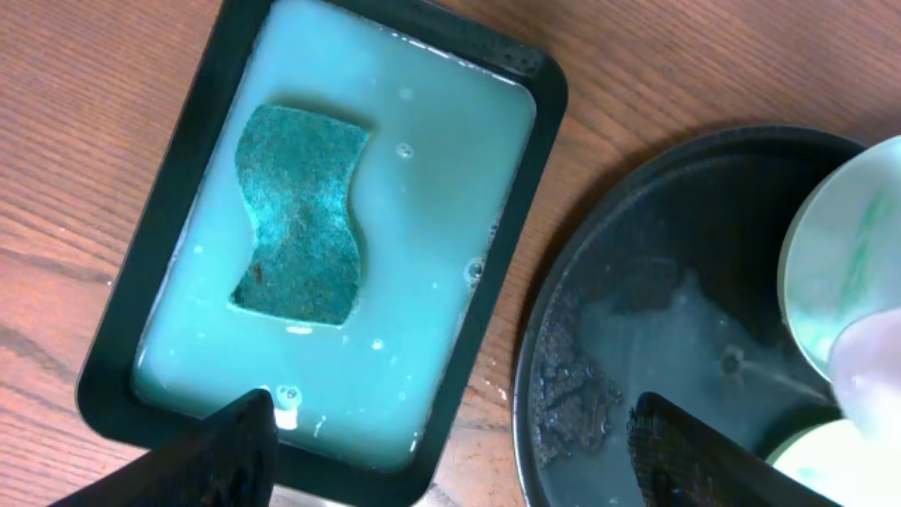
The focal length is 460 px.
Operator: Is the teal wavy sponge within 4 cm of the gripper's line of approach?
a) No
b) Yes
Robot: a
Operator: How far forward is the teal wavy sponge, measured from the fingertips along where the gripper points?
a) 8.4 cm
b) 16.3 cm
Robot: b
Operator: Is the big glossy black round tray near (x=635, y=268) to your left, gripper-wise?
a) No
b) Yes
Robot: a
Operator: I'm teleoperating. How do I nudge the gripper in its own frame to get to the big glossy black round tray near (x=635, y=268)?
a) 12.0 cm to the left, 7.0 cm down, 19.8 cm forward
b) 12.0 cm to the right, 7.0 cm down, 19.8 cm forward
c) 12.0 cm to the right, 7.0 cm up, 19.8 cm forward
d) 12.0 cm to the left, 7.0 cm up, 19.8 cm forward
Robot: b
